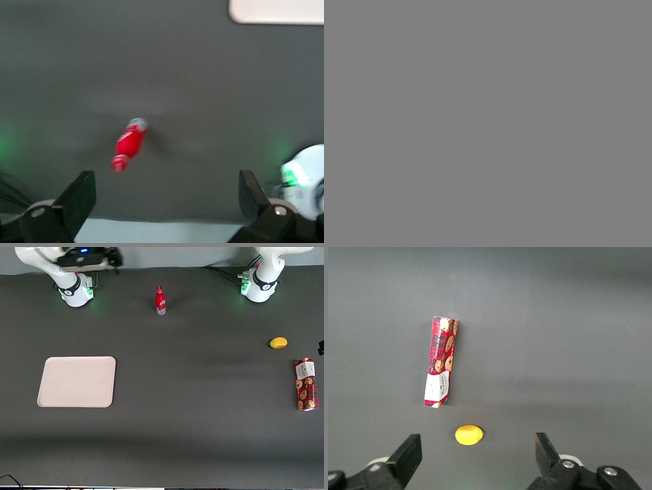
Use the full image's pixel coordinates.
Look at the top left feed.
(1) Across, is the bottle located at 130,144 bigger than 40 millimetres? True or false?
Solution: true
